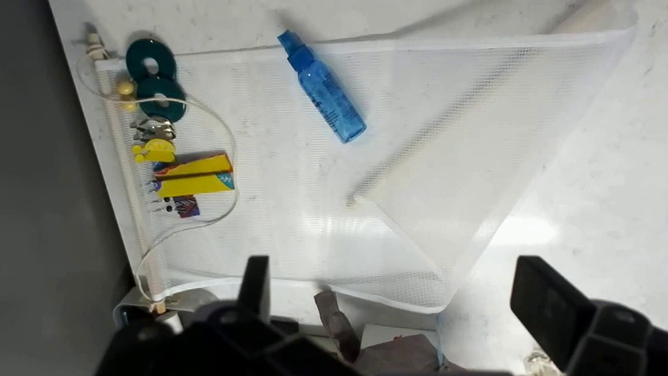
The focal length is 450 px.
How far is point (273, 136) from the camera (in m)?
0.506
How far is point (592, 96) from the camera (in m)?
0.422
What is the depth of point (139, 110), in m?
0.517
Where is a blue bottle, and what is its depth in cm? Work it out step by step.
Location: (329, 95)
Edge pixels: (284, 31), (356, 136)
Span in pixels = sqrt((356 - 284)^2 + (136 - 31)^2) = 127 px
Actual span ≈ 12.5 cm
Distance = focal length * actual span / span in pixels = 450 * 12.5 / 127 = 44.3 cm
